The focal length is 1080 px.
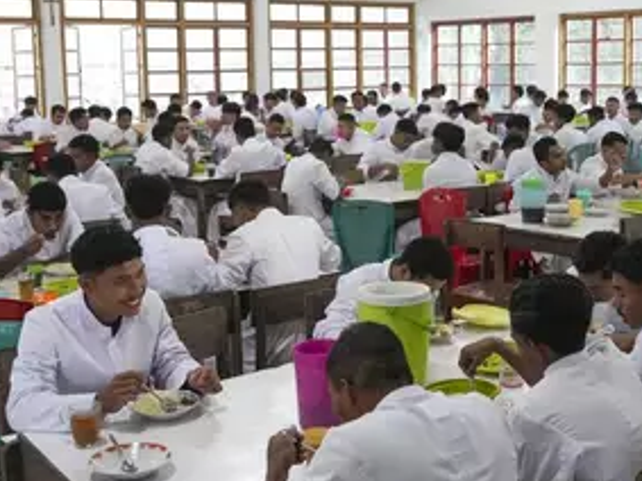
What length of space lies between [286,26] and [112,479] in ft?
43.2

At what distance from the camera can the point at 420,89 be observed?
1674 cm

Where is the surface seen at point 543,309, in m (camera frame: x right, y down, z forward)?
(0.49, 0.15, 2.35)

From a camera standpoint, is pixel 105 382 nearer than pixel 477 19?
Yes

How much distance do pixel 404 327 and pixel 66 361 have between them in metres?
0.99

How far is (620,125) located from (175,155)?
4528 mm

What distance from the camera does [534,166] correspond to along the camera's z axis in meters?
7.35

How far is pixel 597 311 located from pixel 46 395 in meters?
2.32

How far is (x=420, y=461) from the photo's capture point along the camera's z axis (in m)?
1.93

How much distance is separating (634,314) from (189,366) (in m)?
1.26

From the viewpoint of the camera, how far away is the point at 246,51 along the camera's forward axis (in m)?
14.8

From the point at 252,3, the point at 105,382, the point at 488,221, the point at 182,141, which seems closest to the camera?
the point at 105,382

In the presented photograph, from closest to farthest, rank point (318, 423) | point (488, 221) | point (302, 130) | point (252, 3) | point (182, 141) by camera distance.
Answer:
point (318, 423) → point (488, 221) → point (182, 141) → point (302, 130) → point (252, 3)

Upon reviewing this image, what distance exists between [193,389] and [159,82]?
455 inches

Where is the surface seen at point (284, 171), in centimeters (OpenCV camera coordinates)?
(-25, -49, 760)

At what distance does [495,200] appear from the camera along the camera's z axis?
7.12 metres

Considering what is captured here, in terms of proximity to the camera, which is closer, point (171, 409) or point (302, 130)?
point (171, 409)

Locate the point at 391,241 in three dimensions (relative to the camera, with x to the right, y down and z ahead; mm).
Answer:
(399, 6, 6104)

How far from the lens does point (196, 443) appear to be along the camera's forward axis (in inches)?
104

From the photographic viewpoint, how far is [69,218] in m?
5.19

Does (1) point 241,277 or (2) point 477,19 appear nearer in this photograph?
(1) point 241,277

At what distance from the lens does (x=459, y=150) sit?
24.8ft

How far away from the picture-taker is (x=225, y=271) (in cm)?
457
